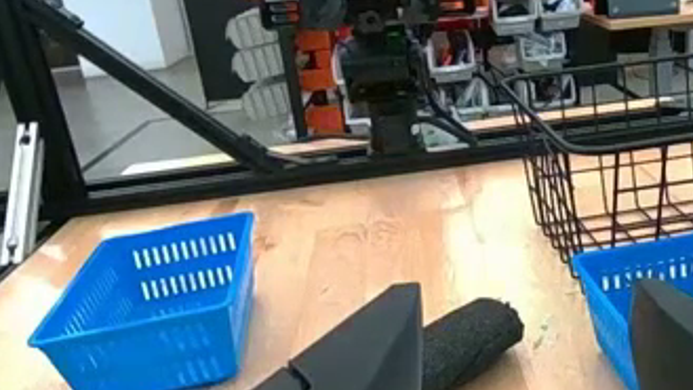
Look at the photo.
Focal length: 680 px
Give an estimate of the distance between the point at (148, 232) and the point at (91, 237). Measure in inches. 8.2
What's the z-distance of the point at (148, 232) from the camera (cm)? 54.7
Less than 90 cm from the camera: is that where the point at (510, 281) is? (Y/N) Y
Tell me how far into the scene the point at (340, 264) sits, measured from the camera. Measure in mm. 564
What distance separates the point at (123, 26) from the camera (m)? 4.538
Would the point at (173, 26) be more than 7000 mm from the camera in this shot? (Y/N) N
